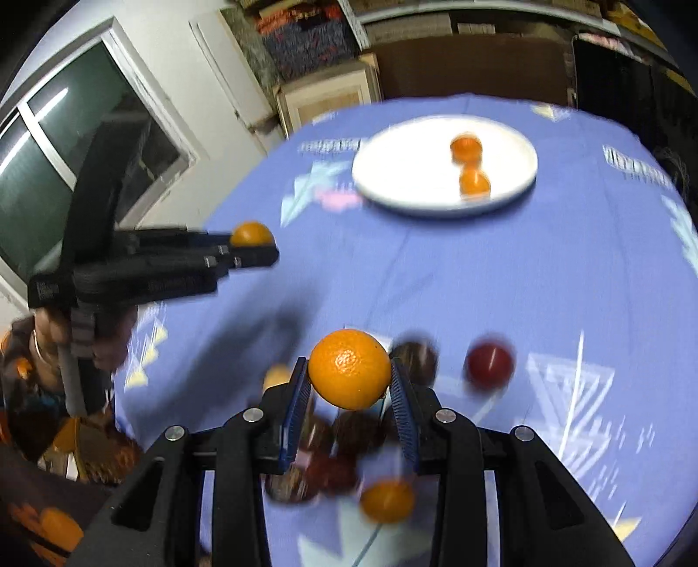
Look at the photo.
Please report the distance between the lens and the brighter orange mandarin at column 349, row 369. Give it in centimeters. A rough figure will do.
about 10cm
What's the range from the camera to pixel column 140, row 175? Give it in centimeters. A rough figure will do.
about 93cm
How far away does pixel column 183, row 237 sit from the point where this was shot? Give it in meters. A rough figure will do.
about 0.18m
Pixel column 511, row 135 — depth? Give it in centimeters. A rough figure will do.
about 29cm
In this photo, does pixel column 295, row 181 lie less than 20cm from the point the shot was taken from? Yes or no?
no
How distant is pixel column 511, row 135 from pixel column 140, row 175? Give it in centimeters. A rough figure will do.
about 148cm
